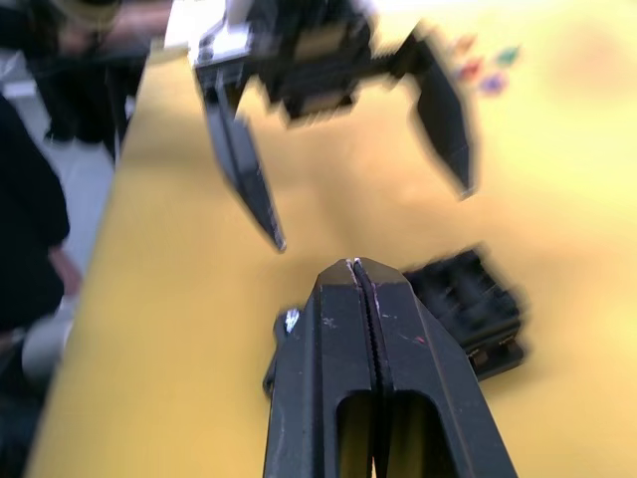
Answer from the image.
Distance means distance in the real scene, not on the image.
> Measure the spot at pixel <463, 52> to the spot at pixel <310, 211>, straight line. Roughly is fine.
10 in
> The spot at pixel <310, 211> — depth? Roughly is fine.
9 in
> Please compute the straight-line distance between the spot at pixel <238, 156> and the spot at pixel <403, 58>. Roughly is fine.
3 in
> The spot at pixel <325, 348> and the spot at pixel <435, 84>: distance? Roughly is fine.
6 in
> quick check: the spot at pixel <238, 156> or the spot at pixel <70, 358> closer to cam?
the spot at pixel <238, 156>
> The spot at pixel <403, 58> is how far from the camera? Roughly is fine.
7 in
